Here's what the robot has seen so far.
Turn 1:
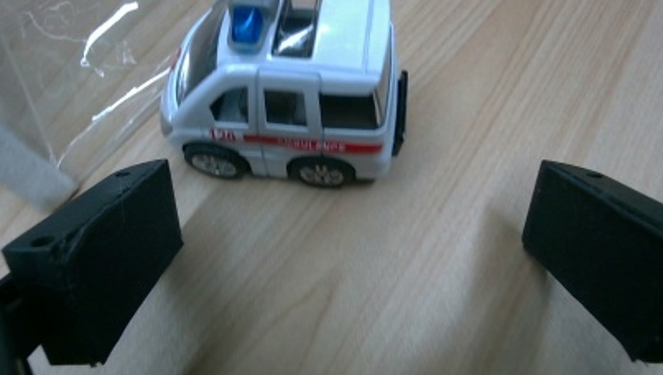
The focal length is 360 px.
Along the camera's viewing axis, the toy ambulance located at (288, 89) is 3.0 in out.
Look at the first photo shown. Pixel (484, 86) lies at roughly 4.5 in from the camera.
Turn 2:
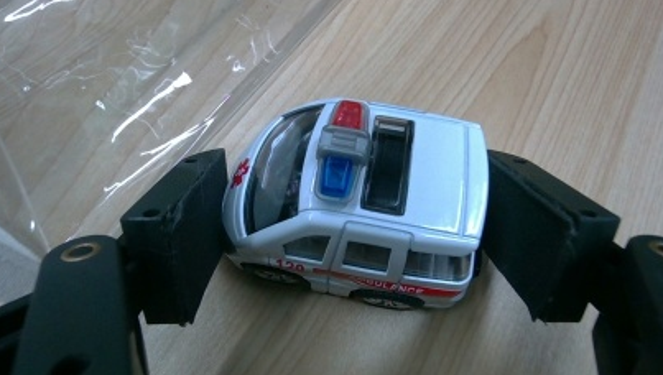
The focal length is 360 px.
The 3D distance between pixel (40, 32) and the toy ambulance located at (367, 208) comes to 5.7 in.
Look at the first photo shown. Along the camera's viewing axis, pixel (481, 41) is 4.8 in out.
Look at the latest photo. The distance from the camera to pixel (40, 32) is 5.2 in.
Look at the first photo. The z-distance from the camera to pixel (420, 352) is 3.4 in.
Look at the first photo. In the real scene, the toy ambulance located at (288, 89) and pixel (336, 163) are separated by 0.9 in, point to point.
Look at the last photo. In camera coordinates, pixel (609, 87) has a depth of 5.0 in.
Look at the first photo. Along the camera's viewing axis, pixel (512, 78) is 4.6 in out.
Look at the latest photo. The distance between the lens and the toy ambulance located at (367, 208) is 3.1 in.
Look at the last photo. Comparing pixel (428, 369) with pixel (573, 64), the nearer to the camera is pixel (428, 369).
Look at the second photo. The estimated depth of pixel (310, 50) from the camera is 5.2 in.
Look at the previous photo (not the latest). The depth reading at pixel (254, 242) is 3.7 in.
